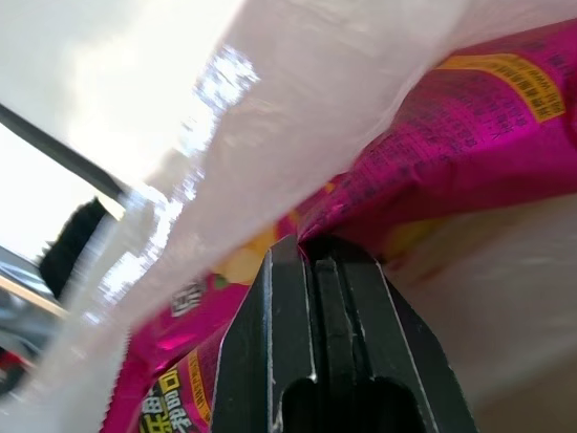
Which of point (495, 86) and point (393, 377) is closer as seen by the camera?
point (393, 377)

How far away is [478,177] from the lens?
75 mm

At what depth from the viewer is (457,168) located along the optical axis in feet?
0.244

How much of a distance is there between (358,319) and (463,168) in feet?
0.108

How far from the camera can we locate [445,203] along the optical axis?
79mm

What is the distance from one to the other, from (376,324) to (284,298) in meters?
0.015

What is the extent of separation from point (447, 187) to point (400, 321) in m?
0.026

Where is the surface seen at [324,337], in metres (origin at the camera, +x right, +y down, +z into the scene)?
(0.005, 0.018, 0.064)

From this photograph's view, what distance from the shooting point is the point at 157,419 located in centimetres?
12.6

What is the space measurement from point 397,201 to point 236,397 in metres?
0.044

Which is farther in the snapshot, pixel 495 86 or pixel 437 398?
pixel 495 86

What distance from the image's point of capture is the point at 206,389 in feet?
0.392

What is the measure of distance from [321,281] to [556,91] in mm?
55

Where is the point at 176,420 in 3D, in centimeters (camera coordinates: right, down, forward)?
(-3.4, 6.2, 12.3)

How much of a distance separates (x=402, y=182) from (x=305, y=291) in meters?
0.026

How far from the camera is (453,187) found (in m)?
0.076

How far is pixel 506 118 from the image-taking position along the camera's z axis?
75 millimetres

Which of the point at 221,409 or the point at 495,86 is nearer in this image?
the point at 221,409

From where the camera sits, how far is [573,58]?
8.1 centimetres

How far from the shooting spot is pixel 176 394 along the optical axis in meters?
0.125

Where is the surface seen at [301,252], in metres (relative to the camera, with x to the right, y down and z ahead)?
(0.002, 0.007, 0.078)
